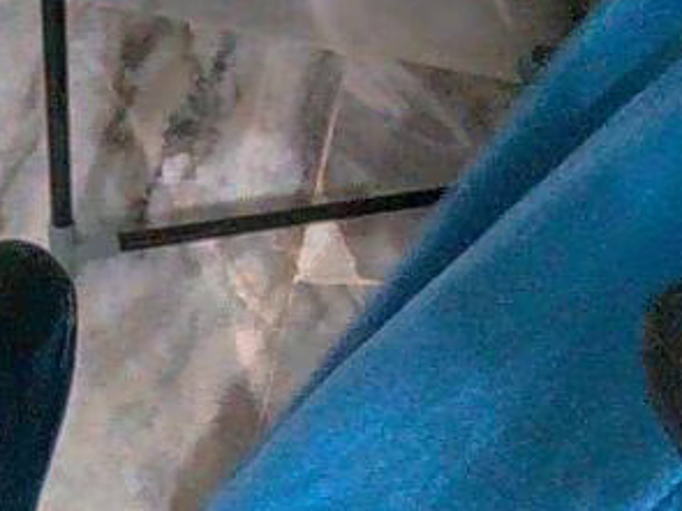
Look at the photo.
Query: Tell me the distance from the camera to point (294, 260). Measure in centimeters. No need to be exact. Return JSON.
Result: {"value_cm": 89}
Query: What's the depth to point (89, 128), in centimeters? No need to be exact. Return JSON.
Result: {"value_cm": 89}
Query: Does point (220, 394) appear deeper in the image than point (491, 1)? Return JSON.
Result: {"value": false}
Query: Find the distance between point (243, 452) and the camera. Measure in centimeters. No need to be exact. Return JSON.
Result: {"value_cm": 79}
Query: Distance of point (373, 21) from the lens, in centimeters? No need to be exact. Return JSON.
Result: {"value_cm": 108}
Query: From this vantage point, how far off is point (387, 95), in centimeters? No need to be exact. Return JSON.
Result: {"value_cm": 104}
Query: Roughly how far is point (89, 128) from point (243, 452) in the actual scene, in centimeters? No need to be exact. Return JSON.
Result: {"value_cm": 35}
Query: Give an estimate of the distance between point (294, 260) and point (220, 394). Measure in centimeters. No need to be exact. Return JSON.
Result: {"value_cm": 16}
